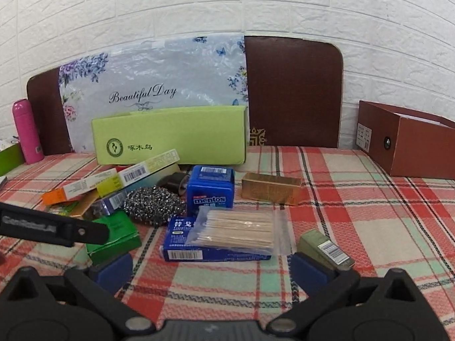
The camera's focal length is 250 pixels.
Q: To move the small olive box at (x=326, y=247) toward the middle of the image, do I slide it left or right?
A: Left.
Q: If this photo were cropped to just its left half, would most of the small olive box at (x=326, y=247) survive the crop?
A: No.
